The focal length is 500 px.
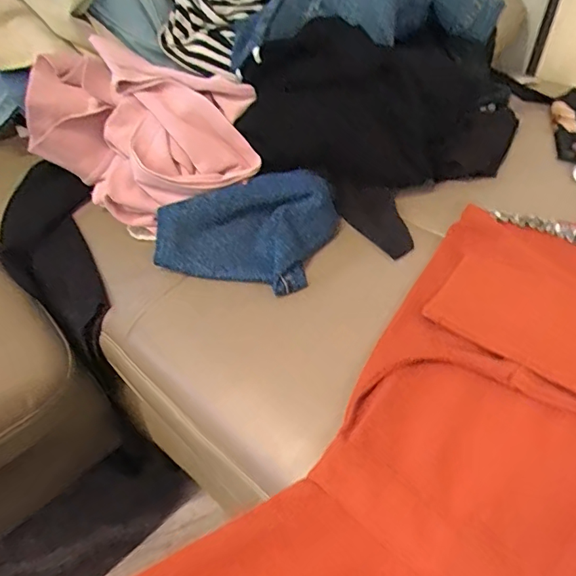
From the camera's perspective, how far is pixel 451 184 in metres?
0.63

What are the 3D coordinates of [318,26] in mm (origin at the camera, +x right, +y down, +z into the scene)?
(38, -323, 620)

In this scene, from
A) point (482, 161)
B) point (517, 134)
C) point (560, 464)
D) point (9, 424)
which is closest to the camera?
point (560, 464)

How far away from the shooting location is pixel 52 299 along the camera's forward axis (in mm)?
853

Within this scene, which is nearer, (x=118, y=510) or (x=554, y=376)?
(x=554, y=376)

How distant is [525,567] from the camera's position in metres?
0.33

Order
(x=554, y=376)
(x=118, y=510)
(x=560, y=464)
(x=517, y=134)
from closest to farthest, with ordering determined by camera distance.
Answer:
(x=560, y=464)
(x=554, y=376)
(x=517, y=134)
(x=118, y=510)

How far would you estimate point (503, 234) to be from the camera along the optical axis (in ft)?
1.81

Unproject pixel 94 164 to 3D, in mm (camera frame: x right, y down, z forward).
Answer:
(-243, -154, 629)

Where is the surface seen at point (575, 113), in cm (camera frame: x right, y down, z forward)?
(43.9, -26.8, 76.9)

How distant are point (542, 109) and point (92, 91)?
662 millimetres

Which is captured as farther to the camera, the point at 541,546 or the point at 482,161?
the point at 482,161

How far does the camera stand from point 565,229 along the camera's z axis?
559 millimetres

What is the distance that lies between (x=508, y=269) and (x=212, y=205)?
317 millimetres

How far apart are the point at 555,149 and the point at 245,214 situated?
44.5 cm

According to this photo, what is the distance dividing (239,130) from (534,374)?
40.2cm

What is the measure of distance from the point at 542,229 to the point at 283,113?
0.33 metres

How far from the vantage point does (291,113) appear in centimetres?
59.9

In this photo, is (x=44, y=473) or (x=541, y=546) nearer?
(x=541, y=546)

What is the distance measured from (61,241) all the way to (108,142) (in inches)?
7.58

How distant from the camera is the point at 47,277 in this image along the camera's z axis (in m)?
0.80

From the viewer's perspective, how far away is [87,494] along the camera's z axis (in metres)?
0.80

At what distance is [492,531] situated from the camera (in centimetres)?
34.2
